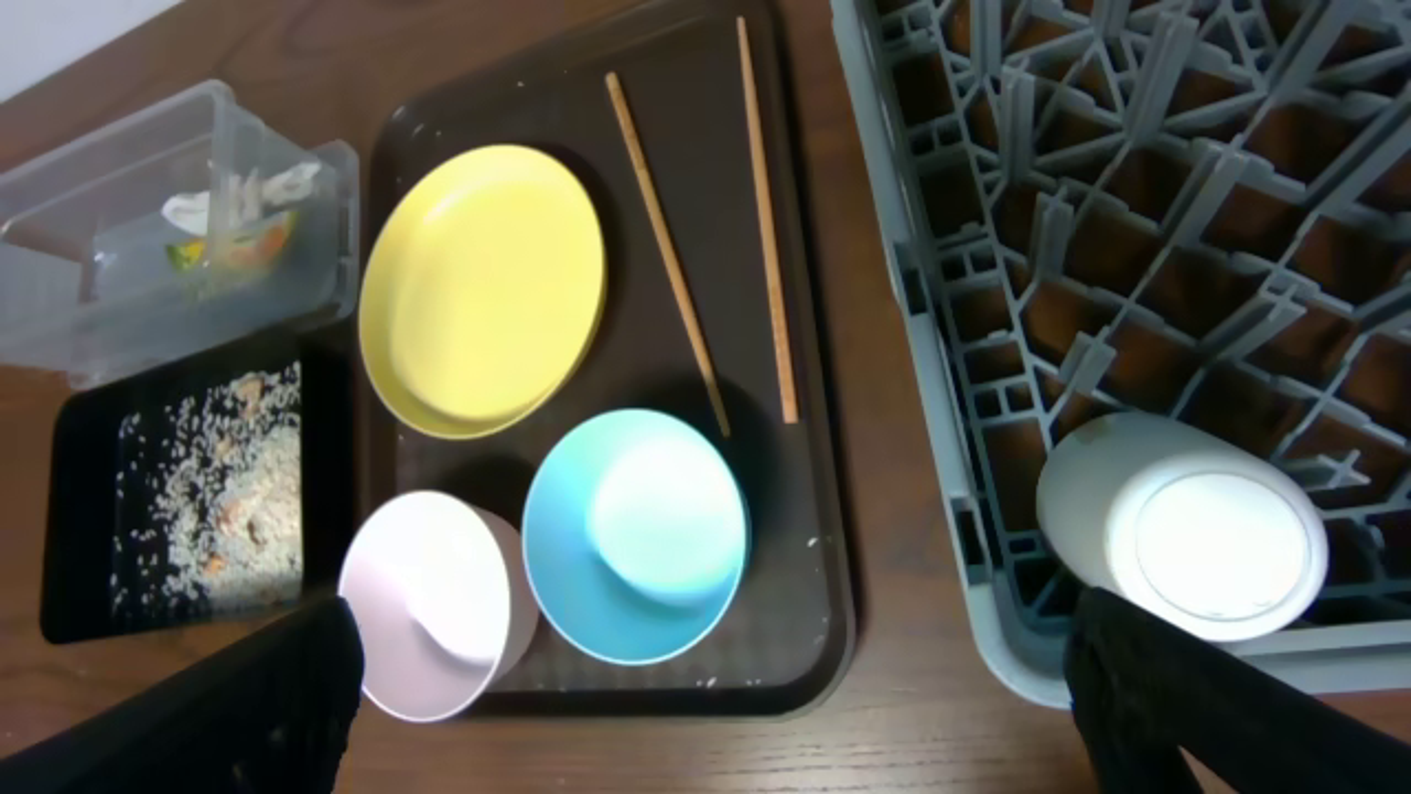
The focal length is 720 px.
Question: Going by the picture, should the white cup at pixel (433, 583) be shifted right or left to make it more off-centre?
Answer: Left.

Question: Is the white cup closest to the right or left edge of the photo?
Answer: Left.

